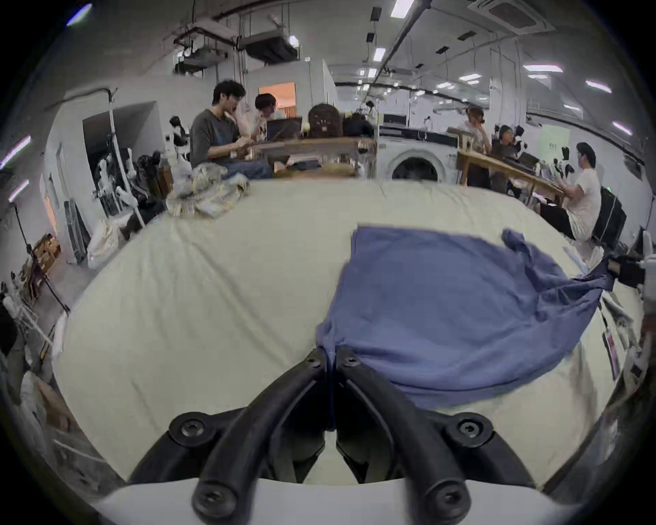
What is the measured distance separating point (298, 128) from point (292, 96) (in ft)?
16.67

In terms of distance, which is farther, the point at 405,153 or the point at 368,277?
the point at 405,153

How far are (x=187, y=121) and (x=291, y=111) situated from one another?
9.886 feet

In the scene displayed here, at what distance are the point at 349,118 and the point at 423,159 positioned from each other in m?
0.60

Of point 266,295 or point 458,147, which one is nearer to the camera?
point 266,295

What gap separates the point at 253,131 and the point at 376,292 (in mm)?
1573

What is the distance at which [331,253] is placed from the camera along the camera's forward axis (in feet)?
1.28

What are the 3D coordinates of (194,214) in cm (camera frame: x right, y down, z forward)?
(-48.0, -17.4, 57.9)

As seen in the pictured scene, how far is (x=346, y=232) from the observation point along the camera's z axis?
0.45 metres

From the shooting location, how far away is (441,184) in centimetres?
82.7

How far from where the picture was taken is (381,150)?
1.10 meters

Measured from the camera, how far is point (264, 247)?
410 millimetres

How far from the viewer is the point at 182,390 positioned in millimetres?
171

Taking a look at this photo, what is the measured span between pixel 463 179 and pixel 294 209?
136.3cm

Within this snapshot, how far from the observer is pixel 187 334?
0.24m

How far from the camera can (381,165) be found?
46.17 inches

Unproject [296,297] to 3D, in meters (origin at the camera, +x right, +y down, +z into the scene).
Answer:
(-0.050, 0.054, 0.299)

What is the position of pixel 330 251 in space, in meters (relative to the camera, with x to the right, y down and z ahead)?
(0.004, -0.023, 0.391)

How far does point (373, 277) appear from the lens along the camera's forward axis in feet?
1.02

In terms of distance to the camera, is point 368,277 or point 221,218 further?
point 221,218

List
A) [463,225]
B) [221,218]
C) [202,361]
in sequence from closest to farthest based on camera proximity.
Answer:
[202,361]
[463,225]
[221,218]

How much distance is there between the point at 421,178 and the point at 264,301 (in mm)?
1384

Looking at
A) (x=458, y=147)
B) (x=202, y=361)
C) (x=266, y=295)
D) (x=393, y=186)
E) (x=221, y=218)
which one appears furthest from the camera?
(x=458, y=147)
